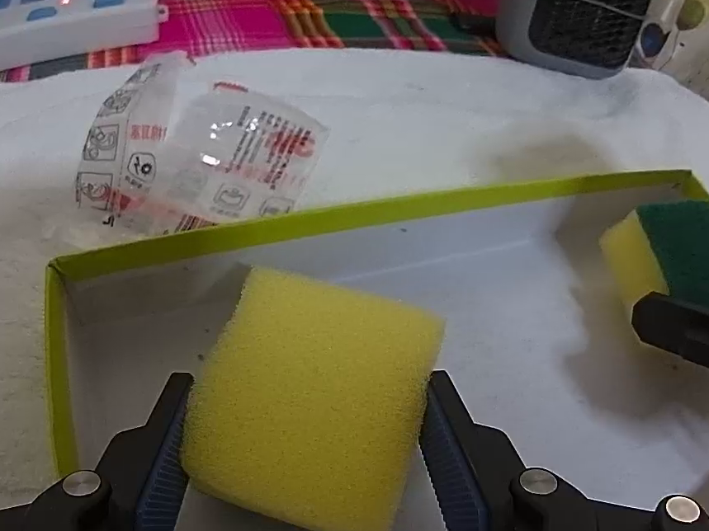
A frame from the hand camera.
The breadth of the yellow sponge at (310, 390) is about 5.0 cm.
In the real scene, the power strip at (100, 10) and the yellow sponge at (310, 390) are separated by 25.3 cm, point to point.
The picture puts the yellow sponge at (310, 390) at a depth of 10.9 cm.
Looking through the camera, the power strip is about 25.2 cm away.
